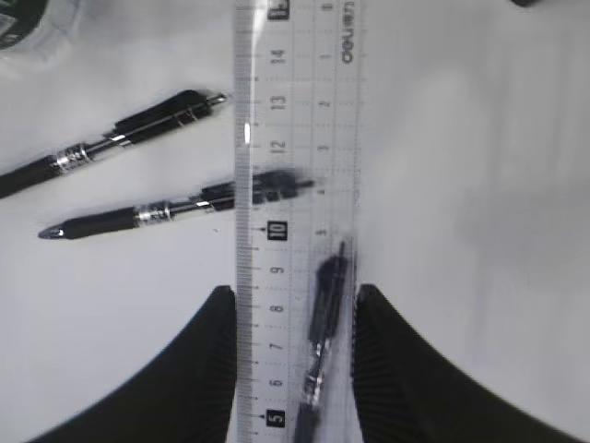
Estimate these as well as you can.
To centre the black pen at (189,106) in the shot, which way should the camera pan, left or right?

left

Going by the picture, should the black pen at (189,106) be shifted left or right to make it less off-centre?

right

Should a person facing the camera turn right to look at the pen holder at (38,28)?

yes

